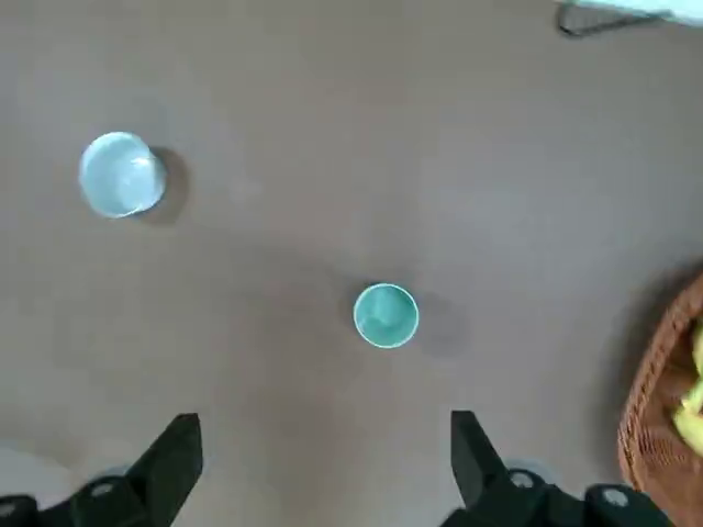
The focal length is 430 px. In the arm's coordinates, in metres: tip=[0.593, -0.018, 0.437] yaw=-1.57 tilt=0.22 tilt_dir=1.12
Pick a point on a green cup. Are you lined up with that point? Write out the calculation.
Green cup: at (387, 313)
Where the gripper would land: (409, 300)
Offset right in the picture ~ -0.030 m
Offset up in the picture ~ -0.020 m
Picture right, in the arm's axes = (cos(yaw), sin(yaw)) = (cos(-1.57), sin(-1.57)) = (0.001, -1.000)
Picture up, in the arm's axes = (-sin(yaw), cos(yaw)) = (1.000, 0.001)
Move = offset right * picture right + offset up * picture up = -0.030 * (0.001, -1.000) + (-0.020) * (1.000, 0.001) = (-0.020, 0.030) m
Target = tip + move = (0.593, -0.018) + (-0.020, 0.030) = (0.573, 0.012) m
Length of the move = sqrt((-0.020)**2 + 0.030**2) = 0.036 m
Lined up (within 0.02 m)? 0.036 >= 0.02, so no
